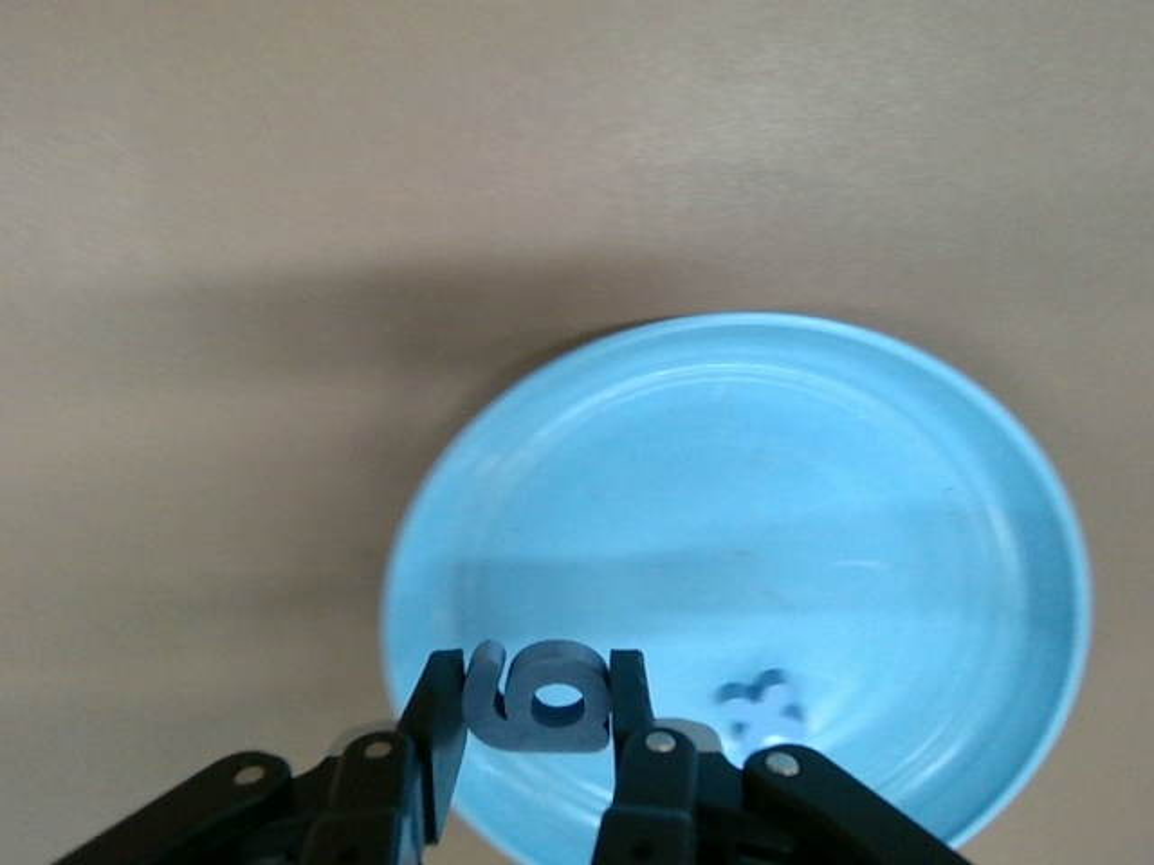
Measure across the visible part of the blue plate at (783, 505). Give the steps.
Real span ~ 18.3 cm
Opposite edges: (435, 467), (1087, 631)
Span in pixels = sqrt((1087 - 435)**2 + (631 - 467)**2) = 672 px
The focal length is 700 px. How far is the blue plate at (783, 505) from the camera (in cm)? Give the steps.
Distance = focal length * real span / span in pixels = 700 * 18.3 / 672 = 19.1 cm
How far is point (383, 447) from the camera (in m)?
0.211
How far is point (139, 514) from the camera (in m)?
0.220
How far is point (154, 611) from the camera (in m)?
0.230
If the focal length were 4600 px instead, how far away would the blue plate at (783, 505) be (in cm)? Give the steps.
Distance = focal length * real span / span in pixels = 4600 * 18.3 / 672 = 125.3 cm
